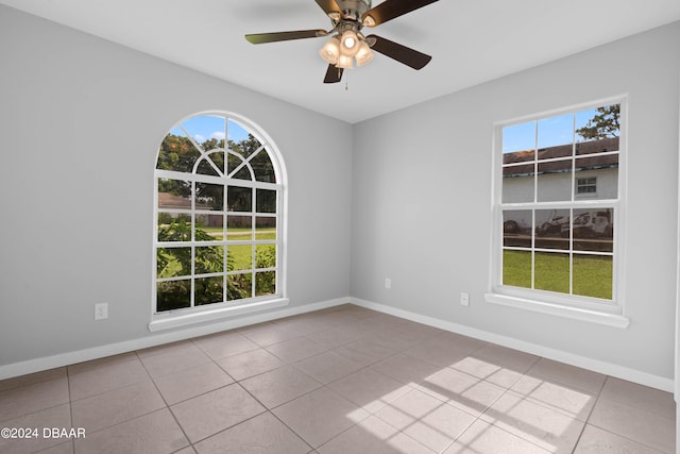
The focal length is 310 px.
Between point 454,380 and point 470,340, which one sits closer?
point 454,380

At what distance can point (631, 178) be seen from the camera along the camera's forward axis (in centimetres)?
237

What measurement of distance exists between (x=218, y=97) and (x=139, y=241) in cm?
161

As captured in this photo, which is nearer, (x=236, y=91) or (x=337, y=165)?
(x=236, y=91)

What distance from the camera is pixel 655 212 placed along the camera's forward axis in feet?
7.43

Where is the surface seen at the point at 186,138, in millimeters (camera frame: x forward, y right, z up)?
(3180, -1552, 891)

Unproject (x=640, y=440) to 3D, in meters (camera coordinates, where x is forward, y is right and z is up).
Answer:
(1.68, 1.61, -1.14)

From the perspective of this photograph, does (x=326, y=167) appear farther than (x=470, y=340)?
Yes

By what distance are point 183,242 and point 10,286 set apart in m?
1.20

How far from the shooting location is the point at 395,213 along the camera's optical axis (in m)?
3.99

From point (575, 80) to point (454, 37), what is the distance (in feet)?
3.70

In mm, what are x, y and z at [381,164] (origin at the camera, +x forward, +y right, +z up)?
(4148, 553, 827)

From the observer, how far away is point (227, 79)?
322 centimetres

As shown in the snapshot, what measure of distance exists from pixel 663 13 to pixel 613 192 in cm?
124

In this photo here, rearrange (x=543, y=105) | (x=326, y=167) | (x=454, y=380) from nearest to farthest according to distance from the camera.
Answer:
(x=454, y=380) < (x=543, y=105) < (x=326, y=167)

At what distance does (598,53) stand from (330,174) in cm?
289

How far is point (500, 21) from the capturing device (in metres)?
2.23

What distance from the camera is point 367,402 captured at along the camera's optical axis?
2.02m

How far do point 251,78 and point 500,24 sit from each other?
7.38 ft

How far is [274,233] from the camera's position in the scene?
3893 mm

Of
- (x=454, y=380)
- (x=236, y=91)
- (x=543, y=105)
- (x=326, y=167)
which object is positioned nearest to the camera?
(x=454, y=380)

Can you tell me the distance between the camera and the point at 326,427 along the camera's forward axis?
1759 millimetres

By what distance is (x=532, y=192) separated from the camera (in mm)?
2959
